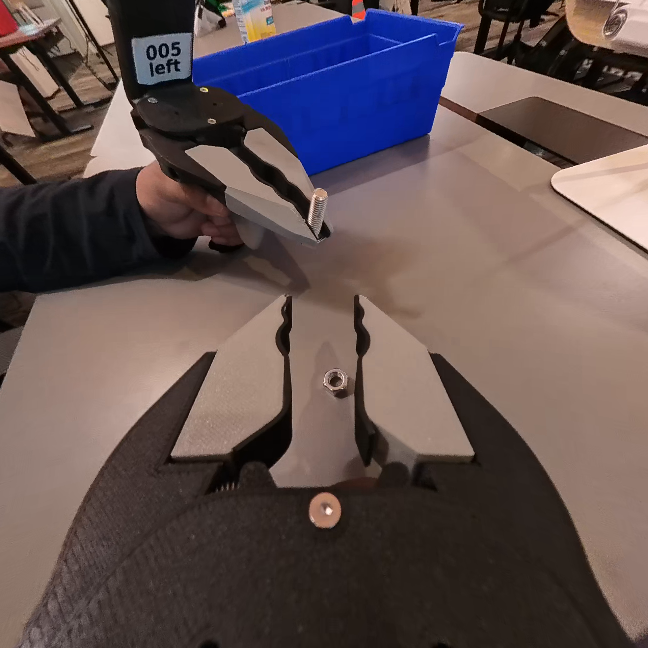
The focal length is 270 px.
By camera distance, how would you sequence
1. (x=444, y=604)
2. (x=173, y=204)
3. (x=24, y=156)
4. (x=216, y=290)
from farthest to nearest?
(x=24, y=156) > (x=216, y=290) > (x=173, y=204) > (x=444, y=604)

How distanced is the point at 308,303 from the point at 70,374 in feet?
0.690

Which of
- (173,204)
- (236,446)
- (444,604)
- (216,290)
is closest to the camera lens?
(444,604)

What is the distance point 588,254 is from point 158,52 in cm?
35.1

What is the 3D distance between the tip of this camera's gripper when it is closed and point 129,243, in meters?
0.236

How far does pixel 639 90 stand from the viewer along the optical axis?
1.467m

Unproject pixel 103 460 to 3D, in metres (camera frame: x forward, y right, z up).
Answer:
(0.185, -0.151, -0.093)

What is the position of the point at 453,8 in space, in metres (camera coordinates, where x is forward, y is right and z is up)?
(3.765, 1.788, 4.363)

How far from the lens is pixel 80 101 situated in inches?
129.21

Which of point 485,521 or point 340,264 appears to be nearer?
point 485,521

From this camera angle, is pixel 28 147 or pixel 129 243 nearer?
pixel 129 243

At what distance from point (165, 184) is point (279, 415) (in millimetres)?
223

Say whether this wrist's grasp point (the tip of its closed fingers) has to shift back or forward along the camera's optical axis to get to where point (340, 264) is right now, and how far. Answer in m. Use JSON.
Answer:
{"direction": "forward", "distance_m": 0.107}

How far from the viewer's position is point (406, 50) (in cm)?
28.4

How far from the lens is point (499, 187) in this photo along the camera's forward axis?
0.293 meters

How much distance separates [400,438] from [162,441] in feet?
0.189

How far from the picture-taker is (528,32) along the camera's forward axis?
8.211 ft

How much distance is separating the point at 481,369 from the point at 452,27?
1.226 feet

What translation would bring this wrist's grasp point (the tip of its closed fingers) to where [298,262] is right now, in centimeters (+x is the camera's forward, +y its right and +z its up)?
(11.6, -2.5, 4.6)

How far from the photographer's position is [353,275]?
9.82 inches

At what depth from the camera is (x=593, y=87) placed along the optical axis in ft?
6.321

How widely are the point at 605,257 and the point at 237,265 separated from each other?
32.4 centimetres

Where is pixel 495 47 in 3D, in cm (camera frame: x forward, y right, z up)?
(265.6, 167.7, 270.2)

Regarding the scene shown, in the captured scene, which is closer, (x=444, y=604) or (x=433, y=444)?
(x=444, y=604)

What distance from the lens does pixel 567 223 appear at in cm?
24.9

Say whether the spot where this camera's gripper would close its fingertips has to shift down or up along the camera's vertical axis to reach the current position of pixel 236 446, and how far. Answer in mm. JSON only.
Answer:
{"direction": "down", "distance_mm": 43}

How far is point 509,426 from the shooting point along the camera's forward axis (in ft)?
0.228
